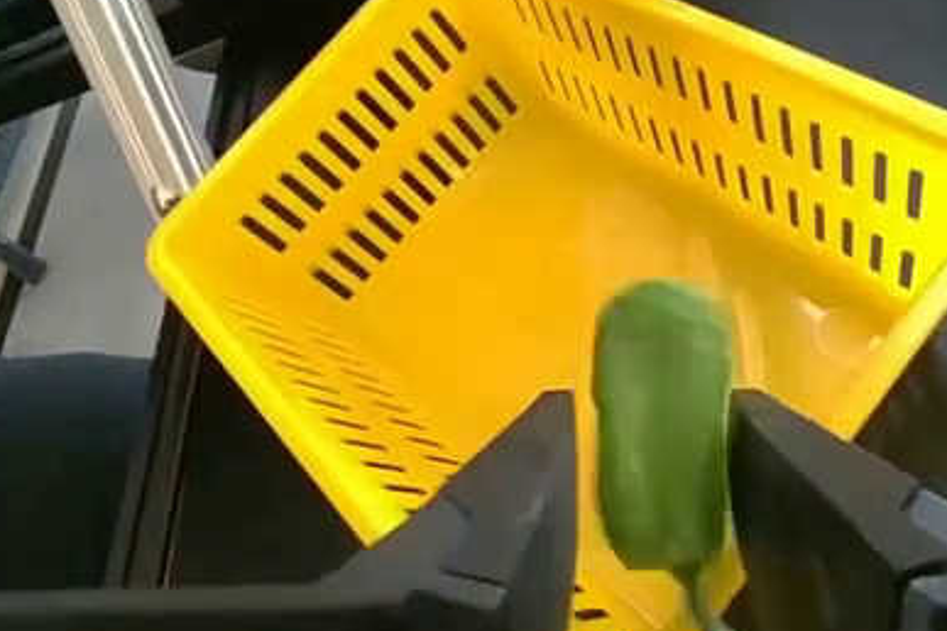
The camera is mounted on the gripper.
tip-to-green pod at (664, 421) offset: Left 0.1 cm, up 0.4 cm, back 0.7 cm
